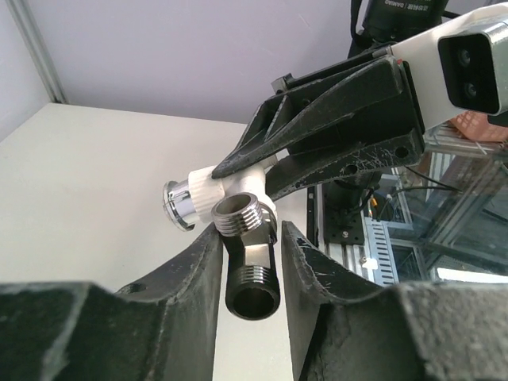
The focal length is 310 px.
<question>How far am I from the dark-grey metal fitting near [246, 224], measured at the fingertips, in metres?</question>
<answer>0.023</answer>
